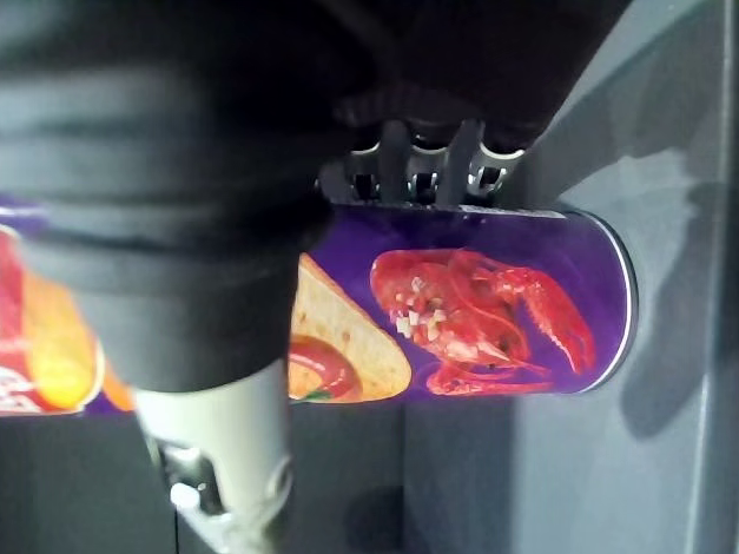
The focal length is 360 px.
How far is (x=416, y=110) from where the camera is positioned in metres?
0.070

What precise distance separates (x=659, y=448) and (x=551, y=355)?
47 mm

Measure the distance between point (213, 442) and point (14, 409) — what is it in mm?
64

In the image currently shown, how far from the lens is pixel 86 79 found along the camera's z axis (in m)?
0.038

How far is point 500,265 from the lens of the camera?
111mm

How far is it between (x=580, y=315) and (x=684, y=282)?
0.099ft

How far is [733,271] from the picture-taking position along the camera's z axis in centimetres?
10.1

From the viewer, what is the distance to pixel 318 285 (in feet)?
0.317

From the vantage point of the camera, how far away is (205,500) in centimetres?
6.9

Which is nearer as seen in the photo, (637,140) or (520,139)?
(520,139)

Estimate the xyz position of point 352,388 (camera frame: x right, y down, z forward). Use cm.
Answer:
(-0.5, 3.3, 10.2)

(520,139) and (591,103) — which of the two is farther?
(591,103)

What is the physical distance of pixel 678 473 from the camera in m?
0.110

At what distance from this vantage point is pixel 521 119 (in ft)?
0.260

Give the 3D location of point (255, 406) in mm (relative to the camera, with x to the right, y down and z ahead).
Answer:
(-22, 25, 66)

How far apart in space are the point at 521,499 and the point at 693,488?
0.097 m

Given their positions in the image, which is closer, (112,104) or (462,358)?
(112,104)

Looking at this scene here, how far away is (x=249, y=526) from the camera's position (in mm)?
74

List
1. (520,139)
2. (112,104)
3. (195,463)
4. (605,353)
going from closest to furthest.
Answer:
(112,104)
(195,463)
(520,139)
(605,353)

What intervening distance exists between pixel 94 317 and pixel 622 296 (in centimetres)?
14.9

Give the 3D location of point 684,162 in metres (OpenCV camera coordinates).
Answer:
(0.098, -0.036, 0.113)

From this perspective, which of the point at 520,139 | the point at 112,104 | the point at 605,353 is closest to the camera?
the point at 112,104

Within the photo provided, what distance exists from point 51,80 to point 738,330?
156 millimetres
